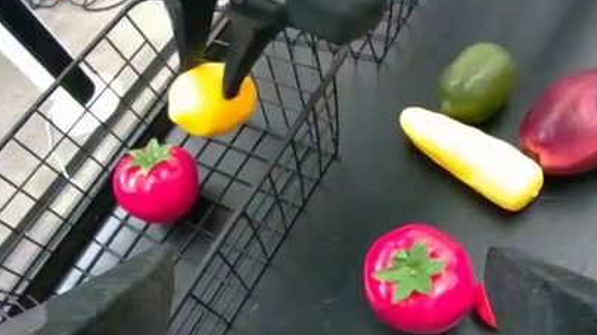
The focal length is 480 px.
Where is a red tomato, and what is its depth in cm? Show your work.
Position in the image: (155, 174)
Edge pixels: (114, 180), (198, 180)
Span in the image = 198 − 114 = 84 px
Real span ≈ 6.8 cm
Distance from the camera = focal length × real span / span in the image = 480 × 6.8 / 84 = 38.9 cm
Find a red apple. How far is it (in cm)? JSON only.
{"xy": [587, 120], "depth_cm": 31.5}
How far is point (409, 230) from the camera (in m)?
0.309
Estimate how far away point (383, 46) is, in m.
0.475
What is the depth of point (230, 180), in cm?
44.3
